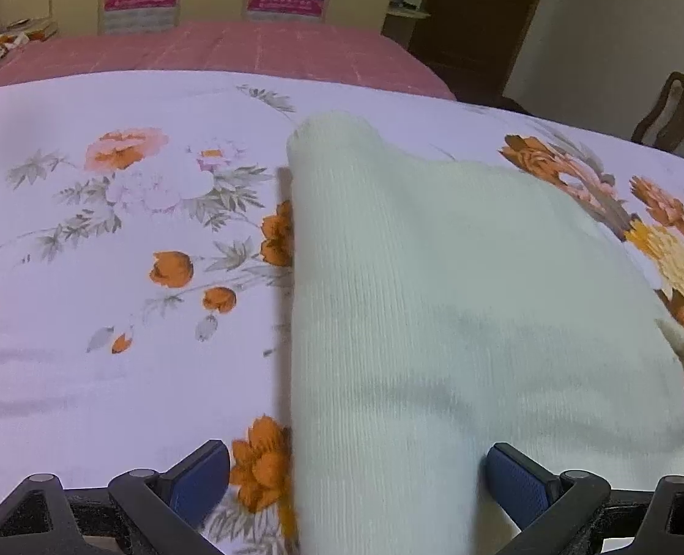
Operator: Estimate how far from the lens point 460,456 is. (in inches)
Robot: 5.1 inches
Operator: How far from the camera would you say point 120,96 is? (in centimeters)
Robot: 33.8 centimeters
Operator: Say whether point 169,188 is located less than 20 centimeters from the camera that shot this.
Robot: no
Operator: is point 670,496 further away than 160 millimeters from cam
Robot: no
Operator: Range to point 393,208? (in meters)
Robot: 0.202 meters
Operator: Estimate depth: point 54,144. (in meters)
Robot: 0.274 meters
